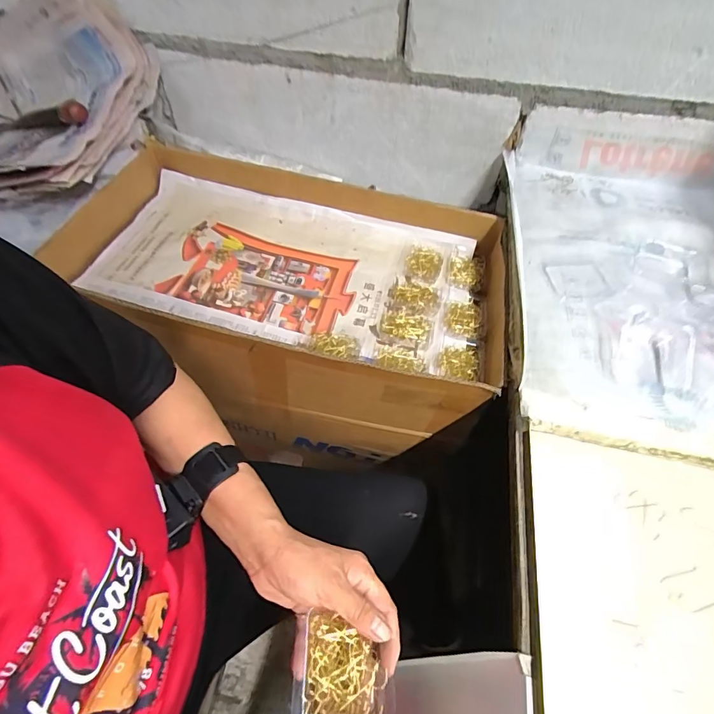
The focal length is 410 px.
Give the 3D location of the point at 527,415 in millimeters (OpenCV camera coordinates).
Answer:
(171, 59, 410)

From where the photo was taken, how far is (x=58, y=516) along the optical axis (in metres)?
0.23

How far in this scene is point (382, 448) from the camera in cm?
63.4

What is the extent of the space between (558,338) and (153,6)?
29.39 inches

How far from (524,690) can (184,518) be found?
11.19 inches

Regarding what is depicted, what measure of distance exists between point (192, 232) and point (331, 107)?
0.31 meters

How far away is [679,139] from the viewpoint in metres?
0.60

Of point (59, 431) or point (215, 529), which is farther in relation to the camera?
point (215, 529)

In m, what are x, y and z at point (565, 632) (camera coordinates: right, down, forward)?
(0.155, 0.205, 0.302)

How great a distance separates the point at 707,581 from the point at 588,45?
0.63 metres

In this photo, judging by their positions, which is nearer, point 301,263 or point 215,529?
point 215,529

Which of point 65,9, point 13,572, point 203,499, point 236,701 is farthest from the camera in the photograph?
point 236,701

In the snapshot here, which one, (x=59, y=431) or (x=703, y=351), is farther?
(x=703, y=351)

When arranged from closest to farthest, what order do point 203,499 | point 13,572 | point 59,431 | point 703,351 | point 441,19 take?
point 13,572
point 59,431
point 203,499
point 703,351
point 441,19

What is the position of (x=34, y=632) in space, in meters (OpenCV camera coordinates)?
(-0.166, 0.142, 0.210)

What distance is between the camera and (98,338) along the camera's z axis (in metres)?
0.31

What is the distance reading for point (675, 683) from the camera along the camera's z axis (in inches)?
11.19

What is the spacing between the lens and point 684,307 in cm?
49.7

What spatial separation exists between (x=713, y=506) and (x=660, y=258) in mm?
342

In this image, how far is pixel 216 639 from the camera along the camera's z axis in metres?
0.54

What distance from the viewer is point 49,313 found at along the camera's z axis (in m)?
0.27

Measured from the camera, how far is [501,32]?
53.7 centimetres

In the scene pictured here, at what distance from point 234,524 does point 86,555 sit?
4.74 inches
